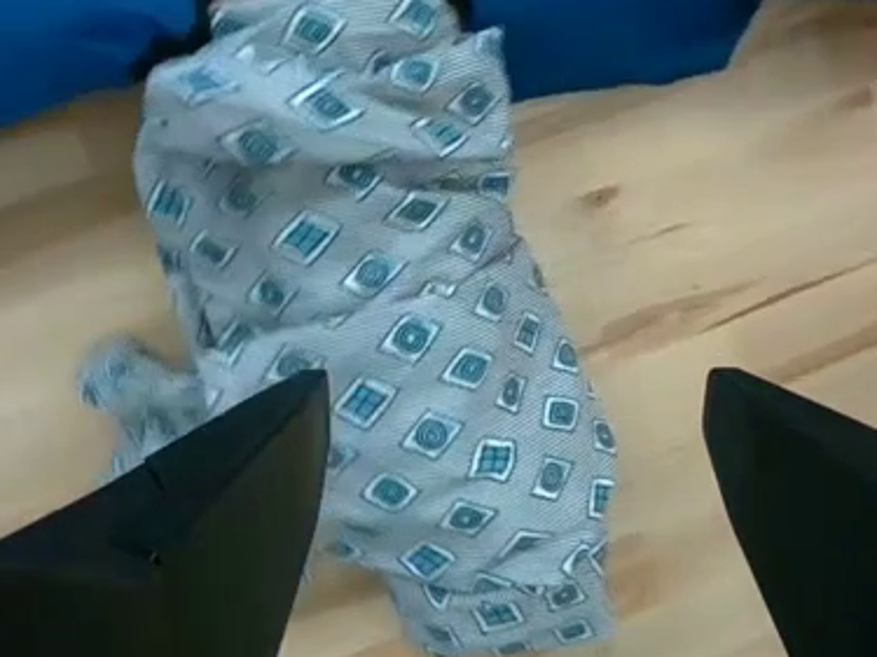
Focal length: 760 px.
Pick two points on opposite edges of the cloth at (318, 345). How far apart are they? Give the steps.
Physical span ≈ 19.9 cm
Endpoints: (103, 407), (542, 282)
Span in the image = √((542 − 103)² + (407 − 282)²) = 456 px
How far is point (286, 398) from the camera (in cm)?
9.3
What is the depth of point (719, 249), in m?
0.385
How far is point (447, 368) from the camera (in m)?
0.284
